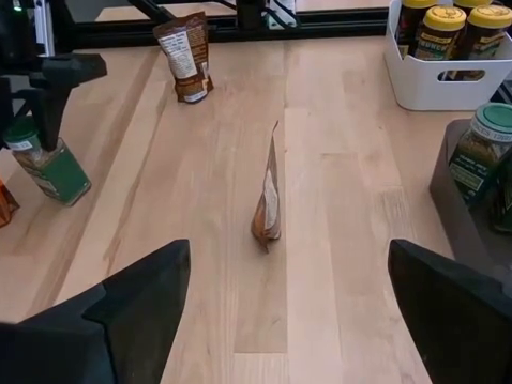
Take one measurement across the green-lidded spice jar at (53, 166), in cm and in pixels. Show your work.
Real size ≈ 11.0 cm
Opposite edges: (16, 122), (79, 197)
Size in pixels = √((79 - 16)² + (197 - 122)²) = 98 px
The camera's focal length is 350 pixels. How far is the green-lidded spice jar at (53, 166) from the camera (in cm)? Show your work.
Distance = focal length · real size / size in pixels = 350 · 11.0 / 98 = 39.3 cm
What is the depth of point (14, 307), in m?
0.347
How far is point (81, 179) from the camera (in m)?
0.428
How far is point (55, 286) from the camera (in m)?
0.360
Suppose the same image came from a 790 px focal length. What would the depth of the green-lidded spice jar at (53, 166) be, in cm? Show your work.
Distance = focal length · real size / size in pixels = 790 · 11.0 / 98 = 88.7 cm
